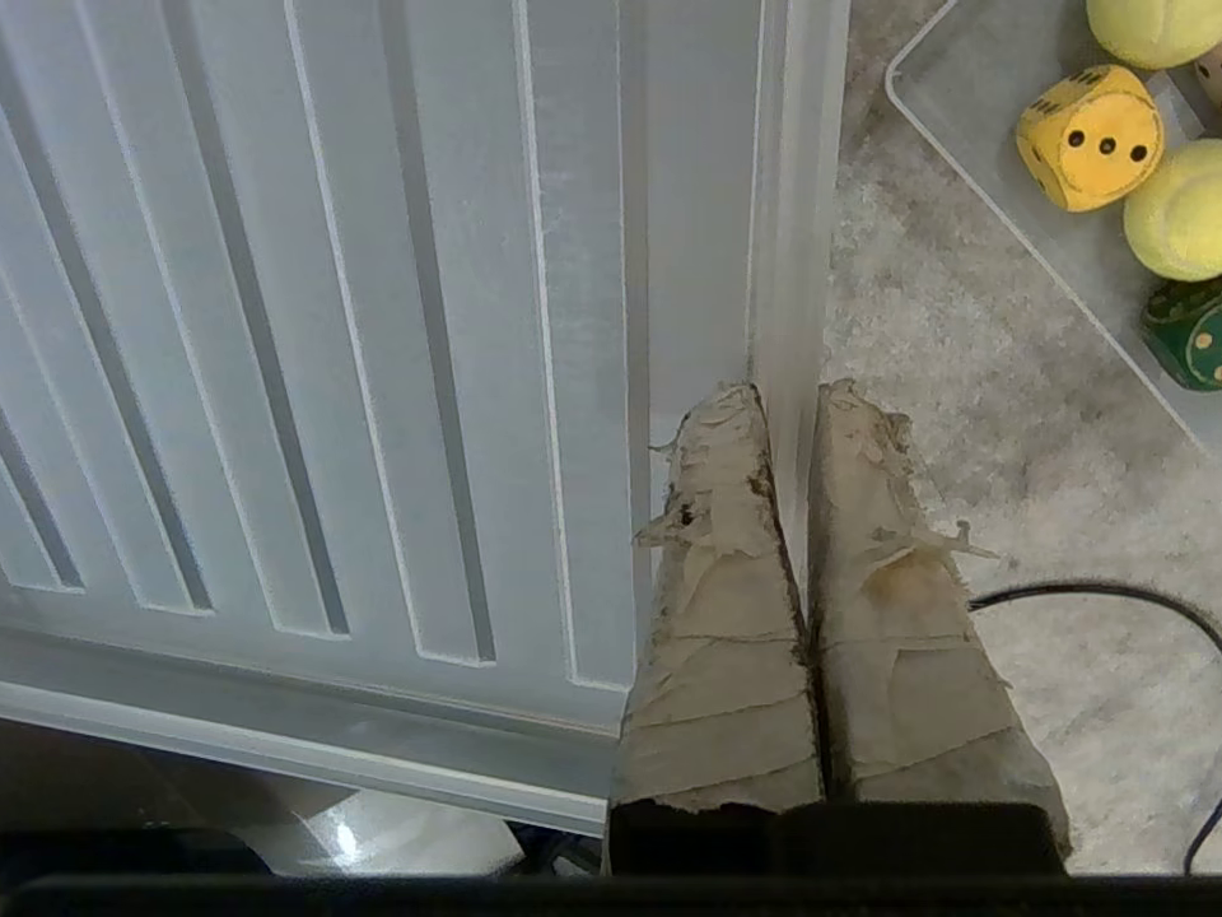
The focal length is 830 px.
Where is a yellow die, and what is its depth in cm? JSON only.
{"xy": [1087, 129], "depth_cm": 36.8}
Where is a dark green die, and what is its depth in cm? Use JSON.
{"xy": [1212, 322], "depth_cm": 40.1}
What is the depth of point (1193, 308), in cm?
40.7
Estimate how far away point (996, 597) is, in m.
0.550
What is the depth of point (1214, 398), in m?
0.457
